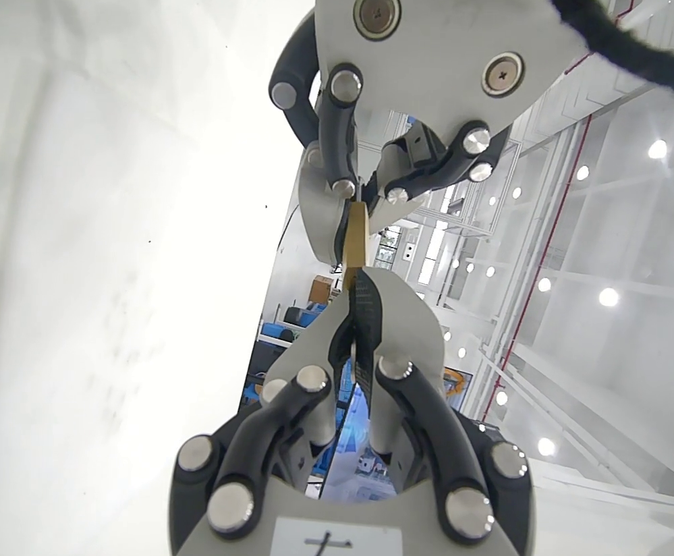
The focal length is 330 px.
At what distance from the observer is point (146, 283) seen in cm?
21.7

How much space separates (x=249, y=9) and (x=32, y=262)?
0.235 m

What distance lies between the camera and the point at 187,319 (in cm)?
28.4

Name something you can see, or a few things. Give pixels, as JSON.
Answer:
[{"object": "key", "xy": [350, 277]}]

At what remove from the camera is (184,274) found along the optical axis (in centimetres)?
26.1

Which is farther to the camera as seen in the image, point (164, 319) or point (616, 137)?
point (616, 137)

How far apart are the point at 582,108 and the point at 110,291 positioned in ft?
28.060

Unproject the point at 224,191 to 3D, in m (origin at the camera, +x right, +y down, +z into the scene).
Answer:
(-0.099, -0.077, 0.287)

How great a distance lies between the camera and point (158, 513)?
32.9 centimetres

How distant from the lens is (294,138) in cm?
43.6

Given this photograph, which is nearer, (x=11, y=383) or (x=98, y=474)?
(x=11, y=383)

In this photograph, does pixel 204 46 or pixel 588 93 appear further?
pixel 588 93

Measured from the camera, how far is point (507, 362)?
6752mm

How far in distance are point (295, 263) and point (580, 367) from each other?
515.6cm

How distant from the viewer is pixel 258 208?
37.9cm

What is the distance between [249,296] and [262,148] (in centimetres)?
19.2

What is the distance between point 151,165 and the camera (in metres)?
0.193

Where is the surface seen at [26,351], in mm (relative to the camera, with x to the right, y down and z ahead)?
(-151, 35, 143)
